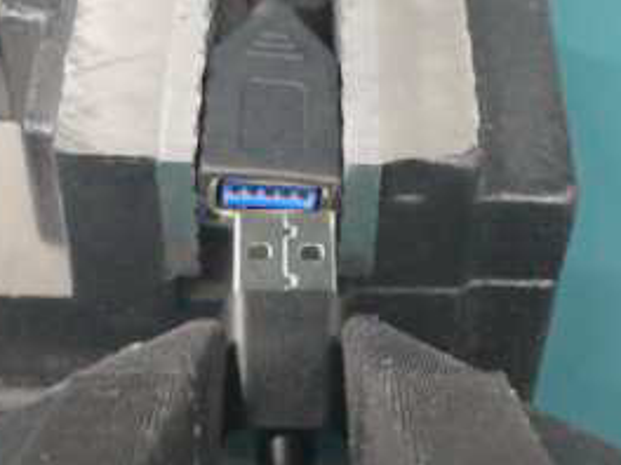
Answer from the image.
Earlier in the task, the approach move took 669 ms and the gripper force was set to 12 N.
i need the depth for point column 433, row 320 0.210 meters.
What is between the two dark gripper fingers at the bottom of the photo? A black USB plug with a silver metal end is between the gripper fingers.
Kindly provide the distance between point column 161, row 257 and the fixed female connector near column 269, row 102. 0.024 meters.
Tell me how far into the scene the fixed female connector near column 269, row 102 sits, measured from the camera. 0.198 meters.
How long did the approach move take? The approach move took 669 ms.
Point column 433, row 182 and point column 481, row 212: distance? 0.009 meters.
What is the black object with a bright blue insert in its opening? A female USB connector
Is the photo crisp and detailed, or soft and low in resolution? Soft and low in resolution
